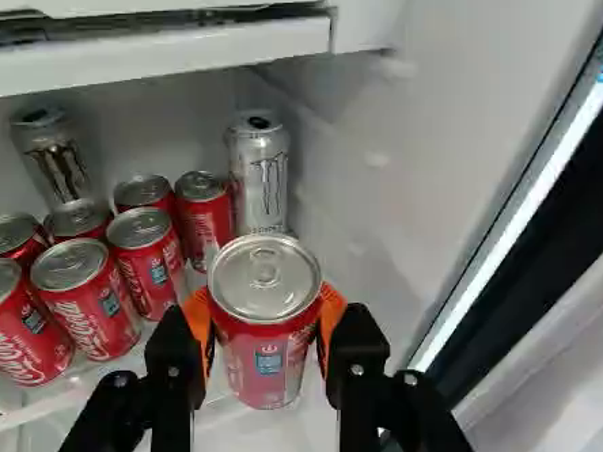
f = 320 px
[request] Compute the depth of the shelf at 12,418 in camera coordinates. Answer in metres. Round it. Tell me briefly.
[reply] Approximately 0.22 m.
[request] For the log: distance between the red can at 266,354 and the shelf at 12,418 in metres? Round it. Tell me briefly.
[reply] They're about 0.24 m apart.
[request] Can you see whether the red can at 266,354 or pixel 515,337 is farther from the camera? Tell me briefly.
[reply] Looks like pixel 515,337.
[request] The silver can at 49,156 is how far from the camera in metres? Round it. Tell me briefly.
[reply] Estimated at 0.30 m.
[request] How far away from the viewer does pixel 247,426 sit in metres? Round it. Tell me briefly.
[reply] 0.54 m, roughly.
